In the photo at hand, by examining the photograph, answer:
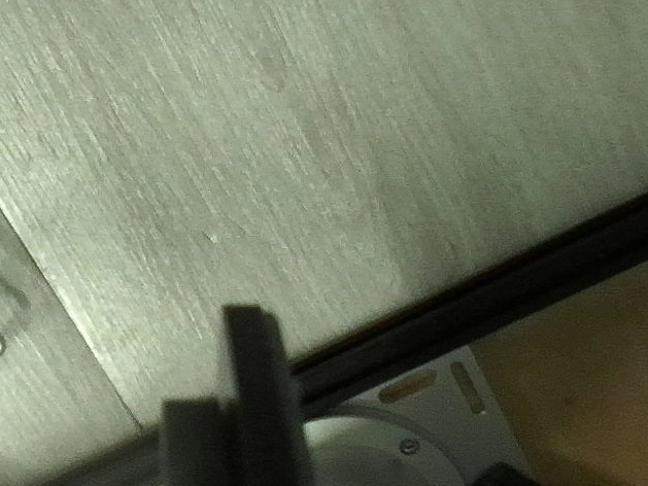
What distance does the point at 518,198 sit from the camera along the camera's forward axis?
0.516 metres

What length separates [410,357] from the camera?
530 millimetres

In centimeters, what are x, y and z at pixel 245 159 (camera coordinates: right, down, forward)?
(-3.5, -3.7, 50.1)

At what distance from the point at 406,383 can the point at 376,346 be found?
24 mm

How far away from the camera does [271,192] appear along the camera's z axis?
50.7cm

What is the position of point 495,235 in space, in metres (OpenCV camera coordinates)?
(0.074, -0.003, 0.521)

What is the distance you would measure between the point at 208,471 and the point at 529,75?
39.7 cm

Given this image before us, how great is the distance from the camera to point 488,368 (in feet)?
1.774

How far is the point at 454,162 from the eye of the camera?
20.03 inches

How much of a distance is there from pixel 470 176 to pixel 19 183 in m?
0.201

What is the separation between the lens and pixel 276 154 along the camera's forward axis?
1.645ft

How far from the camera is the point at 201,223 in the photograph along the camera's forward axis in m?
0.509

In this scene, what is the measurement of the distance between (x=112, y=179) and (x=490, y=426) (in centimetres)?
21.6

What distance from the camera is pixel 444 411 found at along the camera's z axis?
546 millimetres

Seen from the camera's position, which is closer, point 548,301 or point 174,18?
point 174,18

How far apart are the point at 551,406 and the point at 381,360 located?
86mm

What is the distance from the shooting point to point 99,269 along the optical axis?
1.685ft

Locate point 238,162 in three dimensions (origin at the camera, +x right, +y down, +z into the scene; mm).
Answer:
(-39, -36, 501)

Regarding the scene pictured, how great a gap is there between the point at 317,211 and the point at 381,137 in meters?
0.043
